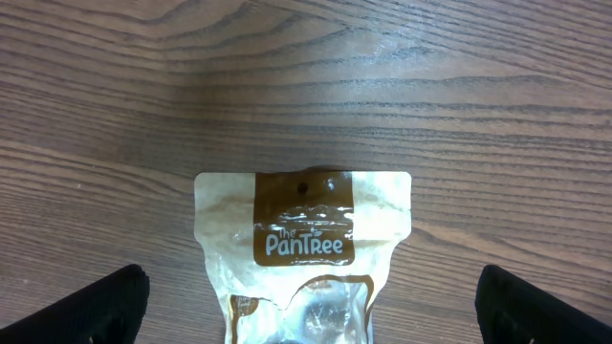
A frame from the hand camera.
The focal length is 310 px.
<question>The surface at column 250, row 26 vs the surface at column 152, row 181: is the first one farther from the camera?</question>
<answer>no</answer>
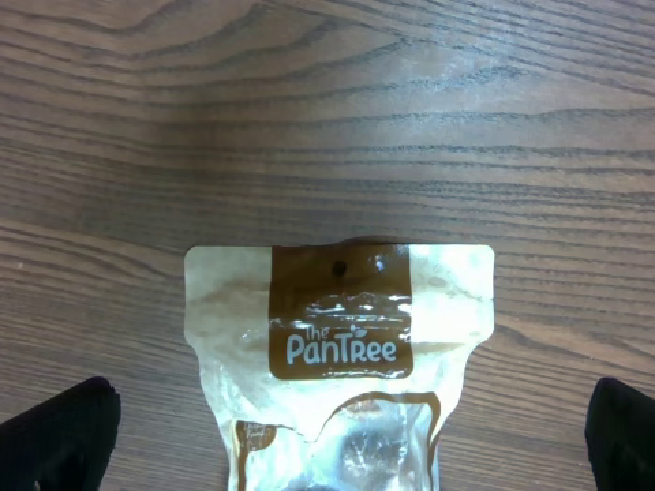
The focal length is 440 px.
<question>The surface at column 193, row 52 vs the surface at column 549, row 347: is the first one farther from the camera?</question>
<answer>no</answer>
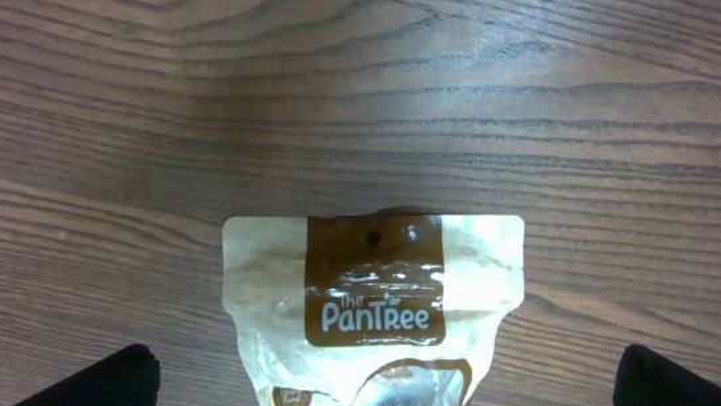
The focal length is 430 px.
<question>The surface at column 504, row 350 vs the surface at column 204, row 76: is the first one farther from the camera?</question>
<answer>yes</answer>
